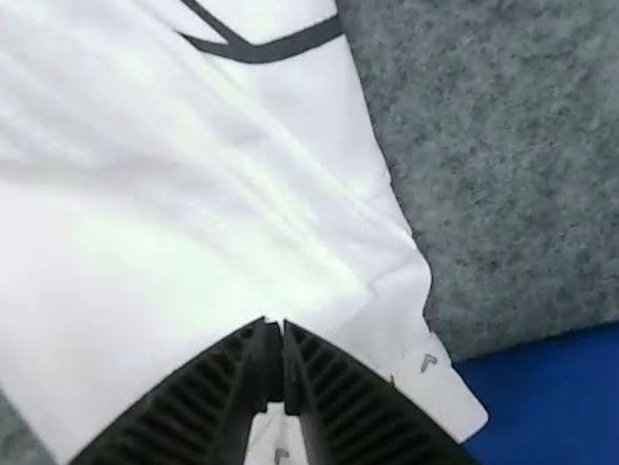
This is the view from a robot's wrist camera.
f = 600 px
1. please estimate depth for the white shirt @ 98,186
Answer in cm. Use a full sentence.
The distance from the camera to the white shirt @ 98,186 is 13.7 centimeters.
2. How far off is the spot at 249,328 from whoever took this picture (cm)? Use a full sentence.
From the viewpoint of this photo, the spot at 249,328 is 12.8 centimeters away.
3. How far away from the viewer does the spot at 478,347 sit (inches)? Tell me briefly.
The depth of the spot at 478,347 is 7.2 inches.
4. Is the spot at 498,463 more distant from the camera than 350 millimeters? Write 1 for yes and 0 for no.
0
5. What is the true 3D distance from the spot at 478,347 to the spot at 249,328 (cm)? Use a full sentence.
In the real scene, the spot at 478,347 and the spot at 249,328 are separated by 8.6 centimeters, point to point.
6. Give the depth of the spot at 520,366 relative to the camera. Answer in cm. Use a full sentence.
Relative to the camera, the spot at 520,366 sits at a depth of 17.3 centimeters.
